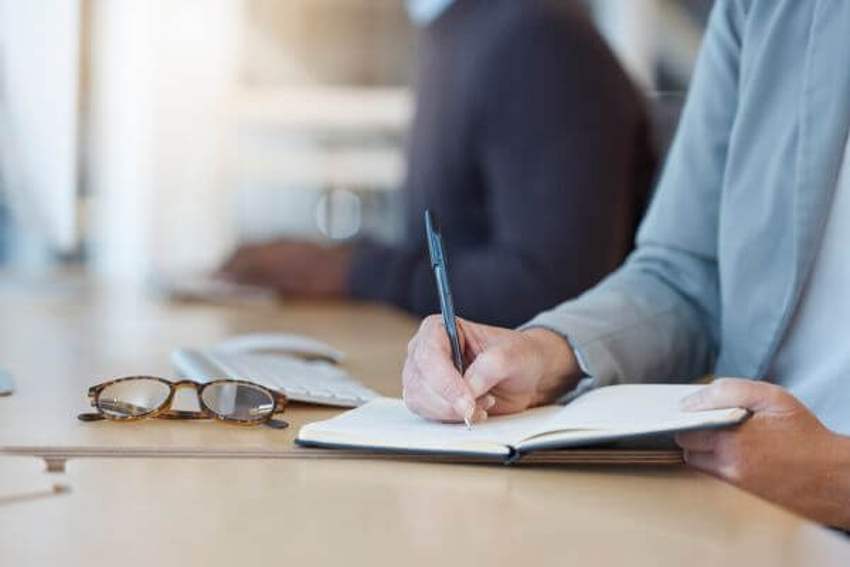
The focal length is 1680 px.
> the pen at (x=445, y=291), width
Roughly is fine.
9 mm
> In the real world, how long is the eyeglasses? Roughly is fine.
126 mm
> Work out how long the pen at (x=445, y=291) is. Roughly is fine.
142 mm
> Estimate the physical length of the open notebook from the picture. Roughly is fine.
268 mm
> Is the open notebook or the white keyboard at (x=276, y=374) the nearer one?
The open notebook
